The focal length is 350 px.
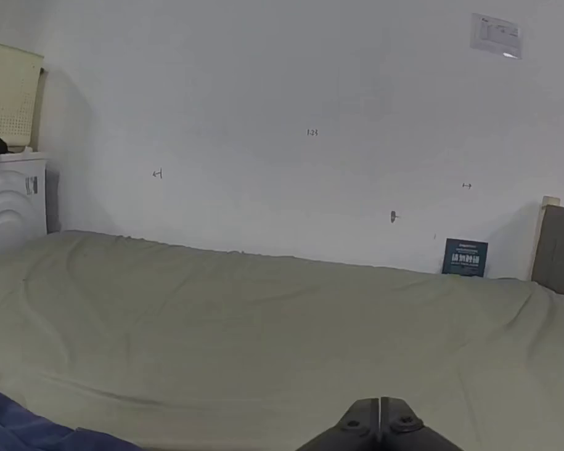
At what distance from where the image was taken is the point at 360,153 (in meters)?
1.270

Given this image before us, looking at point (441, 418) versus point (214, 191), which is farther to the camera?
point (214, 191)

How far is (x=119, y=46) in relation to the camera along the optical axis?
4.724 ft

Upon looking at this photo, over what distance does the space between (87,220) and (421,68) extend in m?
1.627

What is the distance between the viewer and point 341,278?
992mm

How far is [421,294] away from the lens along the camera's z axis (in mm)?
870

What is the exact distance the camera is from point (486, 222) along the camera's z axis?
3.920 feet

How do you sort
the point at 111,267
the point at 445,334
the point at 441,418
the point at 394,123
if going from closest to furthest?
1. the point at 441,418
2. the point at 445,334
3. the point at 111,267
4. the point at 394,123

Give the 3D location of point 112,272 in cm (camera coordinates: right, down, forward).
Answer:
(-47.9, 11.8, 92.1)

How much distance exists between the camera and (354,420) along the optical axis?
87mm

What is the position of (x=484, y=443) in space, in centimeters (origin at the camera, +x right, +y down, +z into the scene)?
(24.2, 27.9, 33.2)

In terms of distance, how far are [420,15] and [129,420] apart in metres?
1.468

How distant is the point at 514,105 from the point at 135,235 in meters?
1.684

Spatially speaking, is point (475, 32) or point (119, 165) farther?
point (119, 165)

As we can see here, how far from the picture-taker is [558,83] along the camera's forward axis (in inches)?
40.48

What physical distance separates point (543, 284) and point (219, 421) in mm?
1161

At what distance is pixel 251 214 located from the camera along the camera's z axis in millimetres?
1403

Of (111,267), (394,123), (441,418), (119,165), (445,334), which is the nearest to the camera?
(441,418)

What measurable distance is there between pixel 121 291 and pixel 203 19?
1138mm

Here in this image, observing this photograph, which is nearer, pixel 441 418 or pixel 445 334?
pixel 441 418

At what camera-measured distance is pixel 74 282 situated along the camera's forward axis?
820 mm

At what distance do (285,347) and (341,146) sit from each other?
2.906ft

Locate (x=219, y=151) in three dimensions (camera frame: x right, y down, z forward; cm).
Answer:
(-25.6, -29.4, 139.6)
